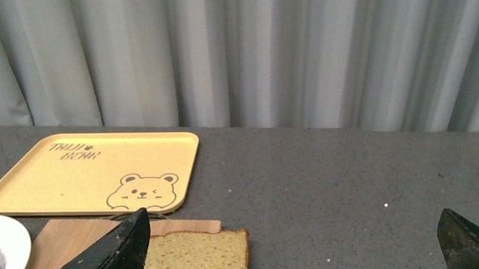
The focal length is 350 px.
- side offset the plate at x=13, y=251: left by 29.9 cm
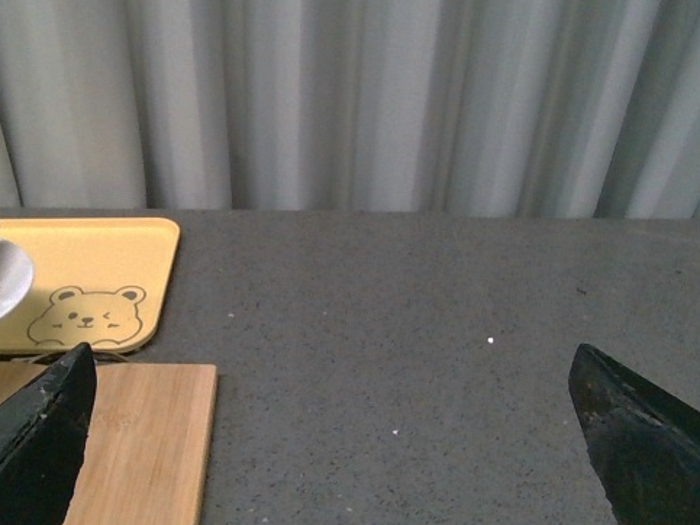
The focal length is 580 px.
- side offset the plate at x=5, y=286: left by 21.4 cm
